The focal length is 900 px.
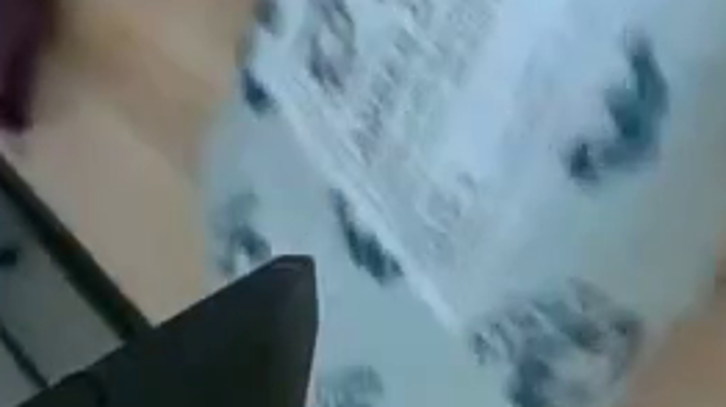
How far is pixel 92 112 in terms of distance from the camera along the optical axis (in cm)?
33.6

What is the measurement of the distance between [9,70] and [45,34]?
0.018 meters

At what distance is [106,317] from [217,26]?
0.445ft

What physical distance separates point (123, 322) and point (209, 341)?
0.272 metres

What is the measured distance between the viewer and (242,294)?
9.6 cm

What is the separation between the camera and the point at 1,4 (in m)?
0.333

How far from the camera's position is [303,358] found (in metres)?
0.103

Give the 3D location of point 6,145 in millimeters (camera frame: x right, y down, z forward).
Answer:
(-145, -25, 393)

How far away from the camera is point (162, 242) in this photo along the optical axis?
0.314 meters

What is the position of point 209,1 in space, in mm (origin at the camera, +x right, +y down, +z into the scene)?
(-44, -60, 271)

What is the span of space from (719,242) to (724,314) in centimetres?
1.7

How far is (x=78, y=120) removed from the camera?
344 mm

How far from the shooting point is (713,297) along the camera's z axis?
0.541ft

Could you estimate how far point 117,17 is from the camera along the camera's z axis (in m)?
0.312

